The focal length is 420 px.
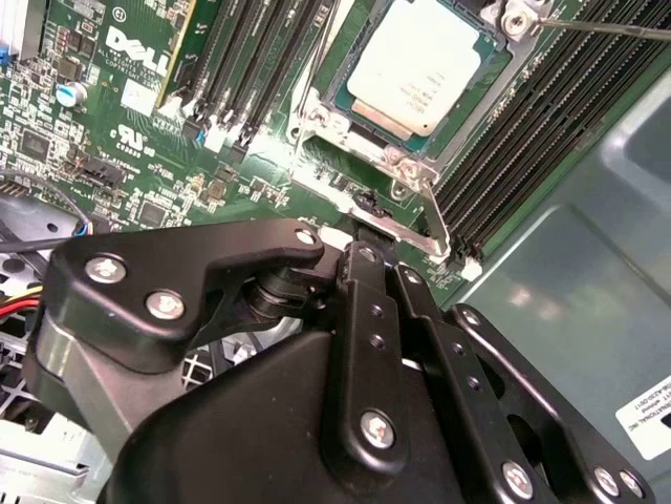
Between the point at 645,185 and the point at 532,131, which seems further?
the point at 532,131

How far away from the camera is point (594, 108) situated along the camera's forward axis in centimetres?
17.6

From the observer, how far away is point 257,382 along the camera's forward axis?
0.069 meters

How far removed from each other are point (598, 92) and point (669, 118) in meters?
0.028

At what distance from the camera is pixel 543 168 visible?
0.191 metres

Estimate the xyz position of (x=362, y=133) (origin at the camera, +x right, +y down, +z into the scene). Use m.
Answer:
(0.012, -0.051, 0.181)

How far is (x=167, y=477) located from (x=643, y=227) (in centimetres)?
17.1

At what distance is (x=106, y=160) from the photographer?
0.194 metres

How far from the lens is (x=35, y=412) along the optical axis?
19.3 cm

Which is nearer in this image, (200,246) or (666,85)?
(200,246)

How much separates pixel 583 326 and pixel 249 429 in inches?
5.59

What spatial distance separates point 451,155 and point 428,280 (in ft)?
0.239

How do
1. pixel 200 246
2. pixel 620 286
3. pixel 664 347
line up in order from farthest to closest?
pixel 620 286 → pixel 664 347 → pixel 200 246

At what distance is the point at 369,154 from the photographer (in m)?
0.185

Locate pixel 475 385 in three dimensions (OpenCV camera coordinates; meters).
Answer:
(0.030, 0.029, 0.087)

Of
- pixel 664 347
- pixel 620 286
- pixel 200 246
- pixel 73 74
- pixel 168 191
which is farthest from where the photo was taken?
pixel 168 191

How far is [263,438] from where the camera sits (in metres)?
0.061

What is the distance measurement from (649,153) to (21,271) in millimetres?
326

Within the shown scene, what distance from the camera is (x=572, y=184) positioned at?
19.1 centimetres

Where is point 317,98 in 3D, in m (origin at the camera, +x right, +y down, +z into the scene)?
(-0.007, -0.064, 0.175)

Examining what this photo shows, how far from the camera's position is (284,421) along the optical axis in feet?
0.214

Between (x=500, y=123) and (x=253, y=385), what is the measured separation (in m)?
0.162
